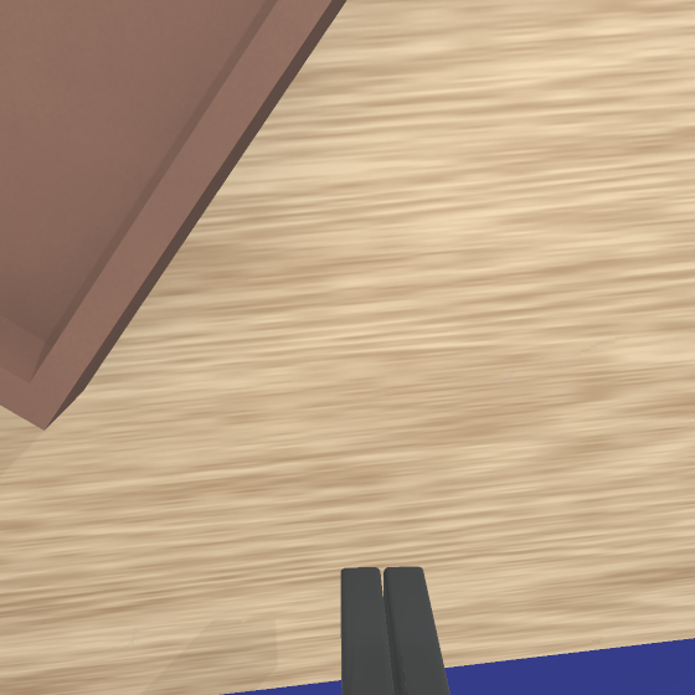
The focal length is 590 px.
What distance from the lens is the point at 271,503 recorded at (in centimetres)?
14.0

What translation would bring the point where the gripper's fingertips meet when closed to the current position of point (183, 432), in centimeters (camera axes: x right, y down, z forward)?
(-4.4, -3.0, 1.8)

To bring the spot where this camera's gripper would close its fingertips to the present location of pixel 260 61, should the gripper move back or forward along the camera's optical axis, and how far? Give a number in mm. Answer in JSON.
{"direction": "back", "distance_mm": 21}

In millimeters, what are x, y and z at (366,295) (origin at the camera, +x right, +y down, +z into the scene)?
(4, -11, 127)

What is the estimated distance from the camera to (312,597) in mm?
149

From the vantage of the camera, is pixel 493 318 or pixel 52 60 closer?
pixel 52 60

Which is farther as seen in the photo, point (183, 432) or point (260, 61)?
point (183, 432)

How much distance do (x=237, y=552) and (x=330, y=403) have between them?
0.045 m

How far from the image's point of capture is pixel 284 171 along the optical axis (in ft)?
0.390

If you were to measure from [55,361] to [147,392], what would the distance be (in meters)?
0.027

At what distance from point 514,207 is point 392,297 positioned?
0.103ft

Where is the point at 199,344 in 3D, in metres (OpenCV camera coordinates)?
(-0.032, -0.001, 0.128)

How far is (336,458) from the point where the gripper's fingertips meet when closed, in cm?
3.4

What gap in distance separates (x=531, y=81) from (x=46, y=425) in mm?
114

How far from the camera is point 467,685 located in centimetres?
16.1

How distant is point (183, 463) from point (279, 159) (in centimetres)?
7.1

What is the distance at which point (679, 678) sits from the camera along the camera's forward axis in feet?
0.543

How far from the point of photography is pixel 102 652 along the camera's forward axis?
14.9 cm

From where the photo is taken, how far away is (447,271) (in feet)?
0.417

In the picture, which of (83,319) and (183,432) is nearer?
(83,319)

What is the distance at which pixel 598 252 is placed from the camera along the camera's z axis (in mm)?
128

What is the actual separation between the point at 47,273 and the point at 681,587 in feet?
0.564

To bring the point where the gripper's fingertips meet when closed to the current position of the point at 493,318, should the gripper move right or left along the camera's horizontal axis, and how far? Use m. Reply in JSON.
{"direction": "right", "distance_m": 0.026}

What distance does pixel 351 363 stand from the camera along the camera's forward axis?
0.132 meters

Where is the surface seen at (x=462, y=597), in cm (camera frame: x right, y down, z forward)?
(3.0, 6.4, 15.2)
